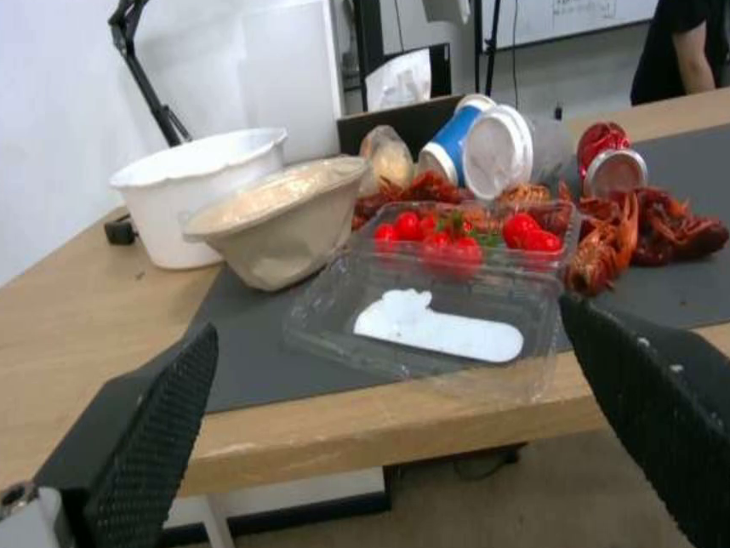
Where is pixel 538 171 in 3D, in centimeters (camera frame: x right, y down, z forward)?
(19.8, -8.8, 48.3)

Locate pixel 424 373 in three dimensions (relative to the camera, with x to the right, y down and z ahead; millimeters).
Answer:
(39, 49, 273)

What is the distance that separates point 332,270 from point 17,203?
84.8 centimetres

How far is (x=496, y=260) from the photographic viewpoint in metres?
0.34

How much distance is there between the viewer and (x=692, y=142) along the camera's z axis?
23.70 inches

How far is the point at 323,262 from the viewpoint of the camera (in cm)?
41.6

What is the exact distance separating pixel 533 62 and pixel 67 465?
3181 millimetres

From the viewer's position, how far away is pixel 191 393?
9.8cm

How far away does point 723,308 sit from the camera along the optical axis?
0.944 feet

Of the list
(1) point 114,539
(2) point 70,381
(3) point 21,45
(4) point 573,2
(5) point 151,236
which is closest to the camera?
(1) point 114,539

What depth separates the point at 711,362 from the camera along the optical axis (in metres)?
0.09

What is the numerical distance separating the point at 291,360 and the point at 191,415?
8.56 inches

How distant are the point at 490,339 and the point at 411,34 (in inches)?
101.58

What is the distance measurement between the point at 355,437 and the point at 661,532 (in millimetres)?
1105

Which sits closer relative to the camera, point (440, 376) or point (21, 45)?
point (440, 376)

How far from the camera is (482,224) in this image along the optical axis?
1.324ft

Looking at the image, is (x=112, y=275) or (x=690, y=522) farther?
(x=112, y=275)

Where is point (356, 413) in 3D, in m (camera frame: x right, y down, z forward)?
(-0.005, 0.066, 0.261)

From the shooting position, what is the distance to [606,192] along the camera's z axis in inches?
16.68

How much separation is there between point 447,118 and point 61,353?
2.018 ft

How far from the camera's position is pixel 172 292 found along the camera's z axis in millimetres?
456

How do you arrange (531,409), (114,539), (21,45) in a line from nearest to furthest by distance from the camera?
(114,539) → (531,409) → (21,45)

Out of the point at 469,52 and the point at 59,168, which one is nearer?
the point at 59,168
